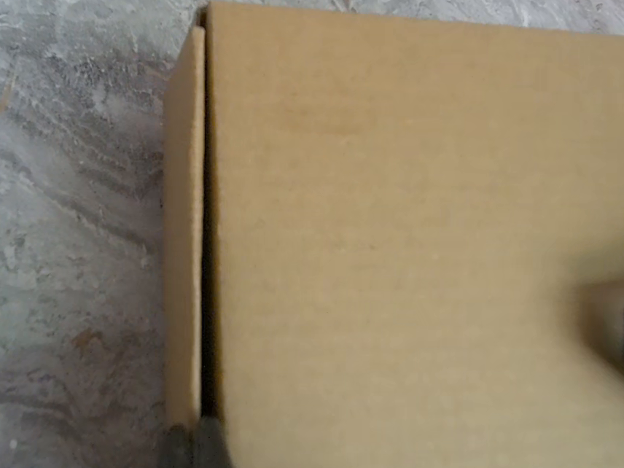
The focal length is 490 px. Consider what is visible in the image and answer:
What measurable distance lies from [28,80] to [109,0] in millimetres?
41

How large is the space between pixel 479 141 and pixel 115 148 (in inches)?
3.97

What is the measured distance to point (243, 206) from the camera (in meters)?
0.105

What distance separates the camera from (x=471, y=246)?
127mm

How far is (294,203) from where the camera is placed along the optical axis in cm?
11.0

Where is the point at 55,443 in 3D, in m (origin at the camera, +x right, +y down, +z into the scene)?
(-0.067, 0.051, 0.123)

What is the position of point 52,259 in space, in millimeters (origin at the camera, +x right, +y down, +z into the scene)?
(-72, 7, 125)

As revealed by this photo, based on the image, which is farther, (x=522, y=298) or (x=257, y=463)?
(x=522, y=298)

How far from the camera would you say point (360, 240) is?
0.115 m

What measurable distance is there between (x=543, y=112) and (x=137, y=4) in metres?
0.125

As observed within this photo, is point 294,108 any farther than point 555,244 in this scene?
No

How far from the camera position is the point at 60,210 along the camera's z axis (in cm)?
12.8

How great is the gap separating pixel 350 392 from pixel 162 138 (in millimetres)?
93

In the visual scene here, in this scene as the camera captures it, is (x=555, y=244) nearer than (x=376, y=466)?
No

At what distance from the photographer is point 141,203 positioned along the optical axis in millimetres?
147

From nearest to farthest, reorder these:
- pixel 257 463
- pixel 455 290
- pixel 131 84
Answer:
pixel 257 463, pixel 455 290, pixel 131 84

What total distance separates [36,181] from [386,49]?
0.099 m

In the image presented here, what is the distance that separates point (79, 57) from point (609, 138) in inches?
5.87

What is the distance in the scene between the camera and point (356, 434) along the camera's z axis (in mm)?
108

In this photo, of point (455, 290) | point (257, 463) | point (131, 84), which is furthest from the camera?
point (131, 84)

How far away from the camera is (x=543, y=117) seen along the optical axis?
14.1 cm

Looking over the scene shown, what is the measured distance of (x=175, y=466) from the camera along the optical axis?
0.083 metres

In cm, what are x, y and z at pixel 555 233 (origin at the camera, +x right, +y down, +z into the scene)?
(5.6, -0.2, 13.7)
